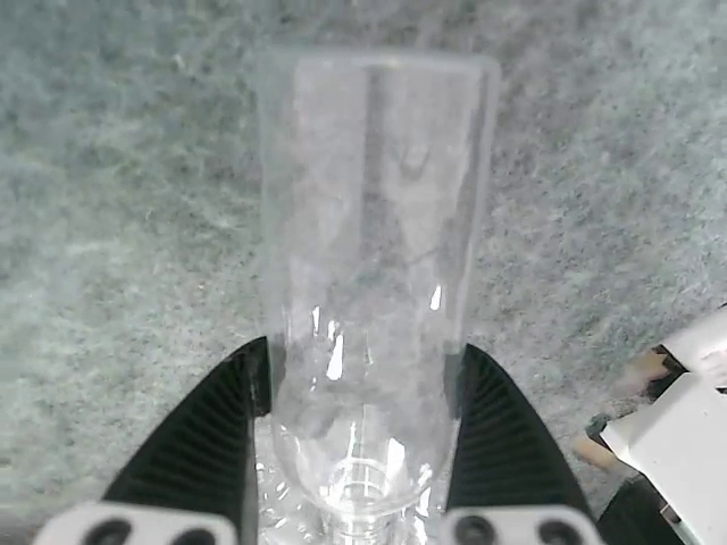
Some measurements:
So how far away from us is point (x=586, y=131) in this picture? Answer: Approximately 151 mm.
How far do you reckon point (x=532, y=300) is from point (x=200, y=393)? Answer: Approximately 119 mm.
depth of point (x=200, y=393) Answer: Approximately 107 mm.
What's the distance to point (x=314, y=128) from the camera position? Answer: Approximately 118 mm.
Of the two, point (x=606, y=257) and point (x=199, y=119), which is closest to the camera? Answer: Point (x=199, y=119).
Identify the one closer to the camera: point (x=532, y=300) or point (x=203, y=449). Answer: Point (x=203, y=449).
